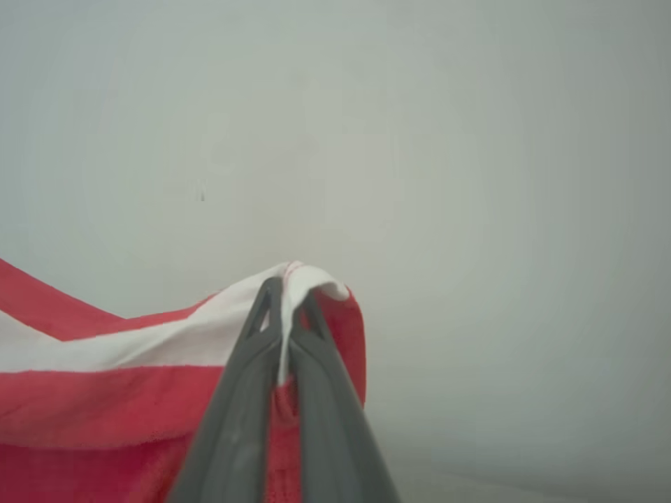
Let me know whether the surface at (x=515, y=66) is farther from the camera than 58 centimeters. Answer in JSON.
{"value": false}

Calculate the distance from the surface at (x=463, y=286) to the surface at (x=483, y=152). Use centimetres. Answer in JSON.
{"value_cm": 14.8}

Is the surface at (x=348, y=39) out past 60 centimeters from the camera? Answer in JSON.
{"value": false}

Which is at a greater distance from the camera, the surface at (x=472, y=177) or the surface at (x=447, y=439)? Answer in JSON.
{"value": "surface at (x=447, y=439)"}

The surface at (x=633, y=153) — depth? Use centimetres. Answer in JSON.
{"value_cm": 36.4}

Under 24 centimeters from the camera, the surface at (x=463, y=286)? Answer in JSON.
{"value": false}

What is the distance between the camera and the surface at (x=483, y=152)? Use centimetres. Answer in JSON.
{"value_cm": 38.9}

